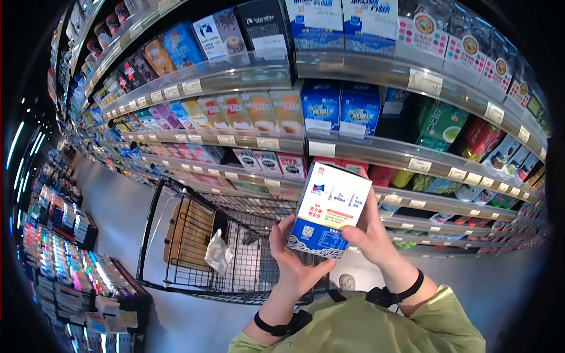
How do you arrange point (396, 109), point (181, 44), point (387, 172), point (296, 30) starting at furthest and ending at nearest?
point (387, 172) > point (396, 109) > point (181, 44) > point (296, 30)

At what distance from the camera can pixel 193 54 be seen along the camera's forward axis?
29.1 centimetres

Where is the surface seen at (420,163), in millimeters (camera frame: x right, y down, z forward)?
(347, -39, 362)

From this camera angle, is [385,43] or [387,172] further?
[387,172]

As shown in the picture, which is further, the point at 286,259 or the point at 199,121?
the point at 199,121

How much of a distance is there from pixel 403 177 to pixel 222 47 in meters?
0.63

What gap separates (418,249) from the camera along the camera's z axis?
1.08m

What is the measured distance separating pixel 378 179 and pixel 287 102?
387 mm

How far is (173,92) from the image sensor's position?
0.39 m

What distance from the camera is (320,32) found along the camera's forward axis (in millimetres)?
208

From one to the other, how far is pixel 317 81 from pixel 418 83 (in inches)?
8.35

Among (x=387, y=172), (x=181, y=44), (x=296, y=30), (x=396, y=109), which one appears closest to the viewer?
(x=296, y=30)

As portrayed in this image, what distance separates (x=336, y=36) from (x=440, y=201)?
70.4 cm

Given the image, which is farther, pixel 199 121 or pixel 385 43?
pixel 199 121

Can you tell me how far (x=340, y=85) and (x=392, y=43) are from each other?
0.16 meters

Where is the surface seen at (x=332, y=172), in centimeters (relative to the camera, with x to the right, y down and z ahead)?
(5.9, -0.8, 21.8)

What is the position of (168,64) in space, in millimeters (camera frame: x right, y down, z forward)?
(-292, -292, 320)

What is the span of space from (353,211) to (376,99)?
238 mm

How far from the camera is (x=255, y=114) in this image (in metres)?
0.43

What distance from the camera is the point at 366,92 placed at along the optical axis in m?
0.31

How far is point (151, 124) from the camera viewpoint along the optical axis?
24.12 inches

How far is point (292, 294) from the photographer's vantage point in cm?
25.4

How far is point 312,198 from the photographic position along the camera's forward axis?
8.85 inches
